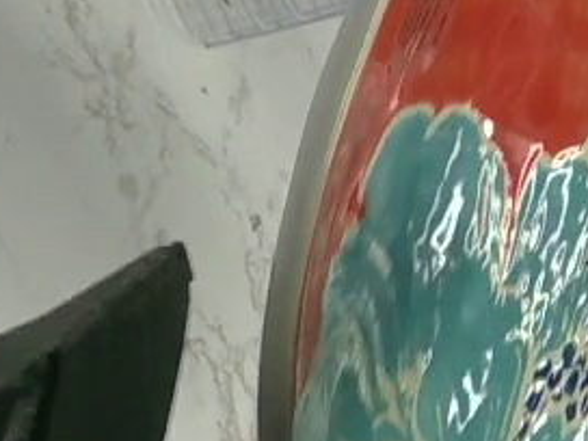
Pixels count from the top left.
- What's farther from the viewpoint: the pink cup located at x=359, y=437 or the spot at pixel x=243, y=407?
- I don't see any pink cup in this image.
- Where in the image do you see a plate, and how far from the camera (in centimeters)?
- x=388, y=282, 14 cm
